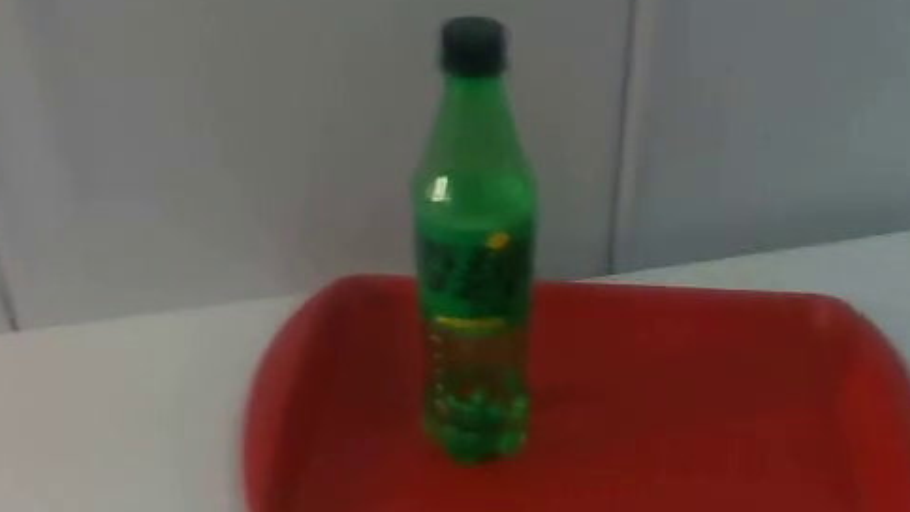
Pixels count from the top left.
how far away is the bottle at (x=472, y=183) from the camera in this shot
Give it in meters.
0.545
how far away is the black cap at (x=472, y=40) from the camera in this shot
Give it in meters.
0.513
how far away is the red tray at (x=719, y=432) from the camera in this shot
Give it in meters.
0.687
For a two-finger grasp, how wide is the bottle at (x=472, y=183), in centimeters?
5.6
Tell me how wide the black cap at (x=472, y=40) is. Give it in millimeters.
28
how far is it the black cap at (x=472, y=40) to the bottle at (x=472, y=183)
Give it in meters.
0.065
